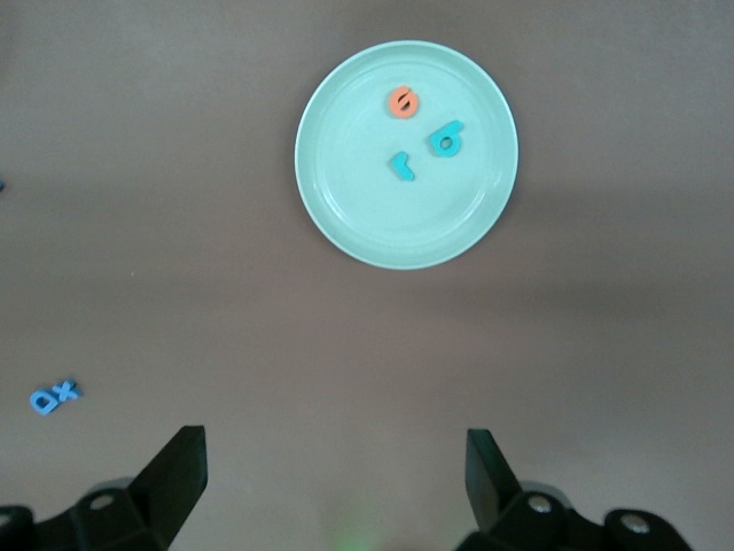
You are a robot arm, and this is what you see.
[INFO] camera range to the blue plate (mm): 435
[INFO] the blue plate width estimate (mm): 197
